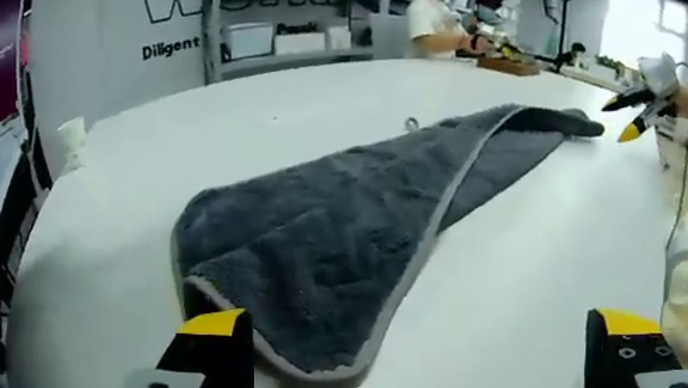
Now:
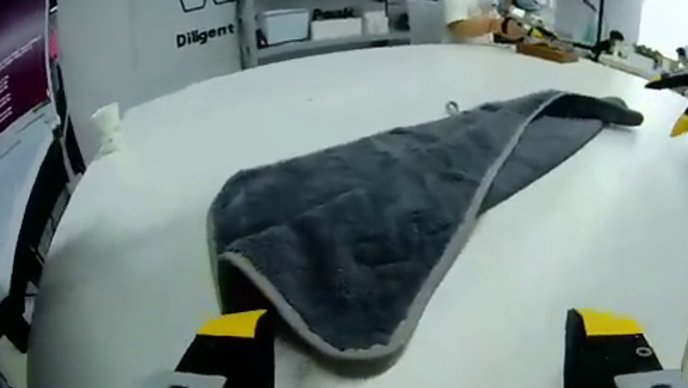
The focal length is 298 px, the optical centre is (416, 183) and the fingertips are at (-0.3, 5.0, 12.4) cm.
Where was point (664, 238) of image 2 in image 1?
[627, 245]
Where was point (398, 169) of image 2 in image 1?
[356, 188]
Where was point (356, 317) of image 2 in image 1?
[320, 339]
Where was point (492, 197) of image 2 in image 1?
[451, 214]
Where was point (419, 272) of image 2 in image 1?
[379, 291]
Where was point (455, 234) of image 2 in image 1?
[415, 252]
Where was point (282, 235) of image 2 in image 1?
[243, 258]
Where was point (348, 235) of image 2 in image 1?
[309, 256]
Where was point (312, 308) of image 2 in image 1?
[275, 331]
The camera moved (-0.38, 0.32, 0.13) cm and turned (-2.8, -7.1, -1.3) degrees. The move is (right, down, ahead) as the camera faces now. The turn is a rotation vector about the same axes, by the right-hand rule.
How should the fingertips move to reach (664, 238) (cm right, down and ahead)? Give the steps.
In image 1: (627, 245)
Lens distortion: too large to triangulate
Estimated depth ≈ 21.6 cm
Right of the camera ≈ 24.7 cm
Down from the camera ≈ 5.4 cm
Offset = (right, down, depth) - fingertips = (24.7, 5.4, 21.6) - (-0.3, 5.0, 12.4) = (25.0, 0.4, 9.2) cm
Between the fingers? no
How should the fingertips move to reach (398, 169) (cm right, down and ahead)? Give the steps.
In image 1: (356, 188)
Lens distortion: small
Without the rotation = (356, 188) rotated by (2.8, 7.1, 1.3) degrees = (394, 173)
Disparity in x = 394 - 398 = -4 px, too small to triangulate
Estimated depth ≈ 27.3 cm
Right of the camera = (x - centre x) × depth / focal length = (398 - 416) × 27.3 / 298 = -1.6 cm
Down from the camera = (y - centre y) × depth / focal length = (169 - 183) × 27.3 / 298 = -1.3 cm
Offset = (right, down, depth) - fingertips = (-1.6, -1.3, 27.3) - (-0.3, 5.0, 12.4) = (-1.3, -6.3, 14.9) cm
Between the fingers? no
